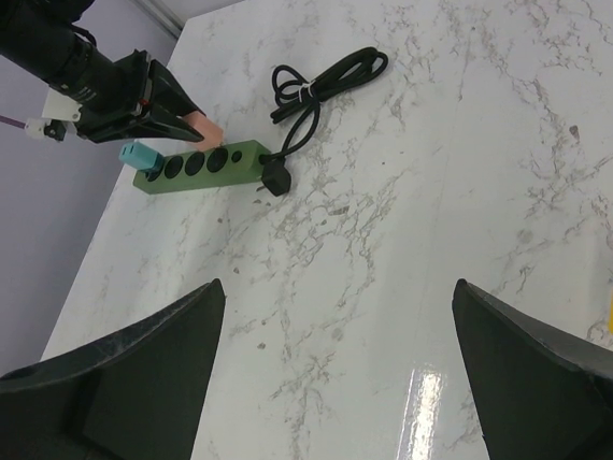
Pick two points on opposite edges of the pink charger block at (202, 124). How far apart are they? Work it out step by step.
Actual size ≈ 4.8 cm
Edge pixels: (198, 111), (211, 149)
Size in the image = √((211 - 198)² + (149 - 111)²) = 40 px
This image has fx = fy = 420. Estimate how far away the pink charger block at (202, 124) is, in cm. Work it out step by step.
Distance = focal length · actual size / size in the image = 420 · 4.8 / 40 = 50.4 cm
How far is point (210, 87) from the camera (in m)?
0.690
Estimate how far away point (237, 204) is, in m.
0.550
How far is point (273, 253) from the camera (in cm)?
48.8
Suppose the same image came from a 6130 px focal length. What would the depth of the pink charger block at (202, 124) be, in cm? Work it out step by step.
Distance = focal length · actual size / size in the image = 6130 · 4.8 / 40 = 735.6 cm
